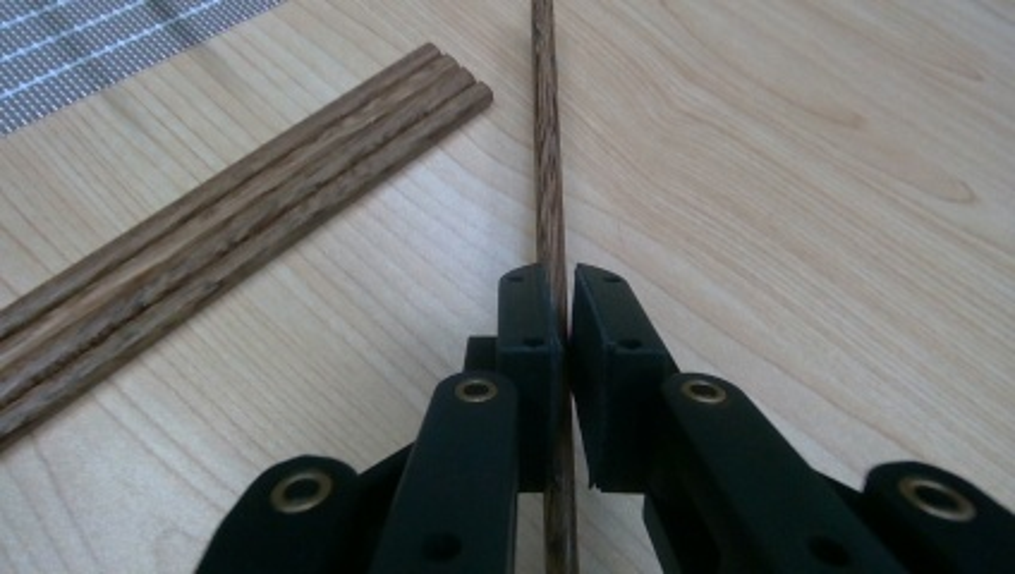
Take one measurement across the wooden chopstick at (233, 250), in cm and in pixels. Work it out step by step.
True size: about 1.2 cm
Endpoints: (221, 232), (248, 271)
Apparent size = sqrt((248 - 221)^2 + (271 - 232)^2) = 47 px
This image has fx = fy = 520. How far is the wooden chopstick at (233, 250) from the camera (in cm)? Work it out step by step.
Distance from the camera = focal length * true size / apparent size = 520 * 1.2 / 47 = 13.3 cm
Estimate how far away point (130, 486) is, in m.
0.104
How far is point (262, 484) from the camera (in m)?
0.059
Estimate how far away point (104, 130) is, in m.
0.140
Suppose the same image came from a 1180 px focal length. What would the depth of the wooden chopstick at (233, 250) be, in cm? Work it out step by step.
Distance from the camera = focal length * true size / apparent size = 1180 * 1.2 / 47 = 30.1 cm
